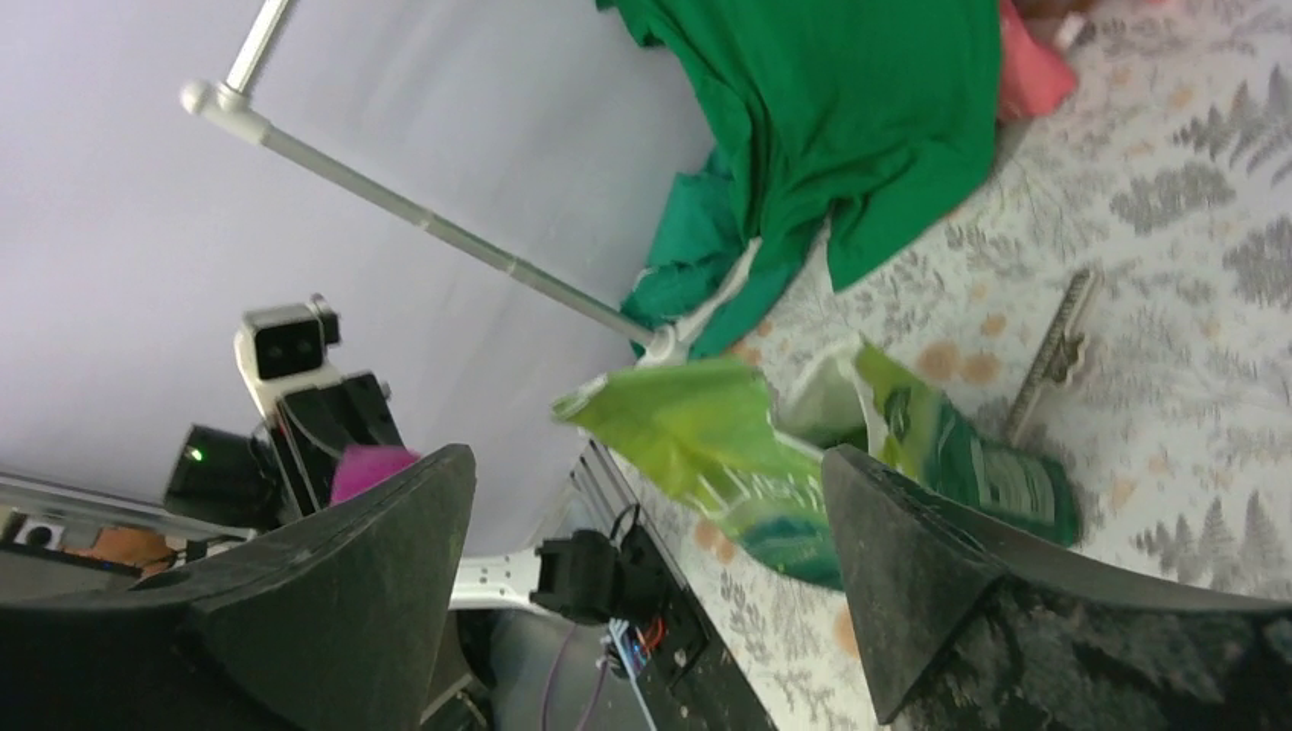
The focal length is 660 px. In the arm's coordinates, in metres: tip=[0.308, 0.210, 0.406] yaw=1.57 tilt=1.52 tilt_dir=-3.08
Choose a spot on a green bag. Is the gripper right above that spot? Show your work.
Green bag: at (680, 418)
Where the gripper would land: (1224, 675)
Offset right in the image ≈ -0.159 m
Offset up in the image ≈ 0.143 m
Image right, in the arm's axes = (cos(yaw), sin(yaw)) = (cos(1.57), sin(1.57)) = (0.001, 1.000)
Image up, in the arm's axes = (-sin(yaw), cos(yaw)) = (-1.000, 0.001)
Move = offset right × image right + offset up × image up = -0.159 × (0.001, 1.000) + 0.143 × (-1.000, 0.001) = (-0.143, -0.159) m
Goal = tip + move = (0.308, 0.210) + (-0.143, -0.159) = (0.165, 0.051) m
Length of the move = √((-0.143)² + (-0.159)²) = 0.214 m
Lined up (within 0.02 m)? 0.214 ≥ 0.02, so no
